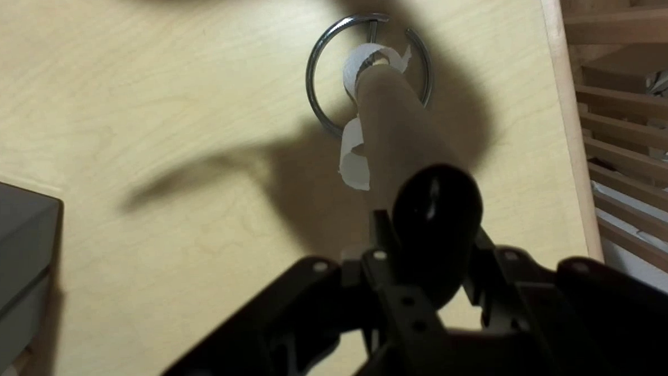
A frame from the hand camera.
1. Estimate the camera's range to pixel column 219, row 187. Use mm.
485 mm
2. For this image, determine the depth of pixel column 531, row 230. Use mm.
518 mm
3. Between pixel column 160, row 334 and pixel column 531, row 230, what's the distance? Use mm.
512 mm
